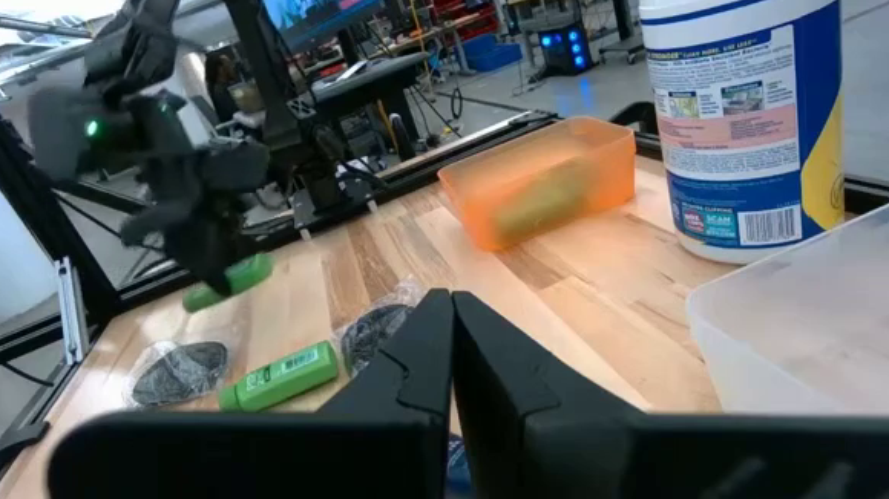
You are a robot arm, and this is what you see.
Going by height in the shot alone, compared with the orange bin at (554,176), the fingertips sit lower.
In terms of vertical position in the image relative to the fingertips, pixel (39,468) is further down.
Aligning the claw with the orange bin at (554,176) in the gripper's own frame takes 13 cm to the right and 7 cm down.
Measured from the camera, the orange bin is 47 cm away.
